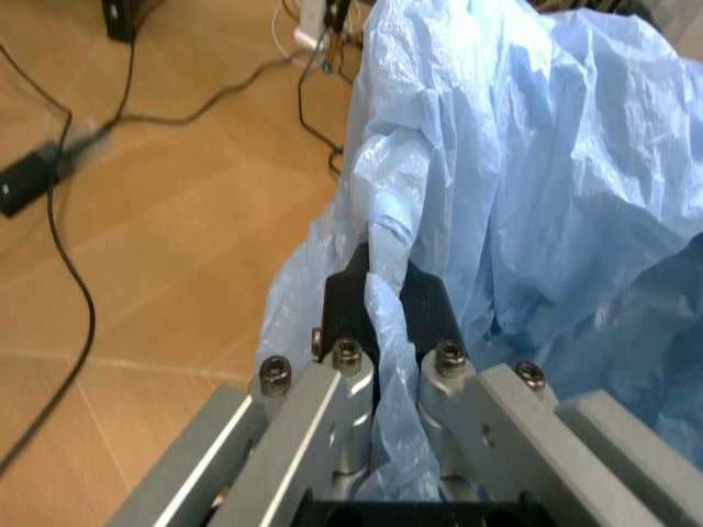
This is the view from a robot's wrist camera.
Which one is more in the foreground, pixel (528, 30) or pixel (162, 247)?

pixel (528, 30)

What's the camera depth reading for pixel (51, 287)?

56.7 cm

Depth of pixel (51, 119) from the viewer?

72.7 cm

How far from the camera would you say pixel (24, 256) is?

58.1 cm

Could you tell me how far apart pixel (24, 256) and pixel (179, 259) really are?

23.5 cm

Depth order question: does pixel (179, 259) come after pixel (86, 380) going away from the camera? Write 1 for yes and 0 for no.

1

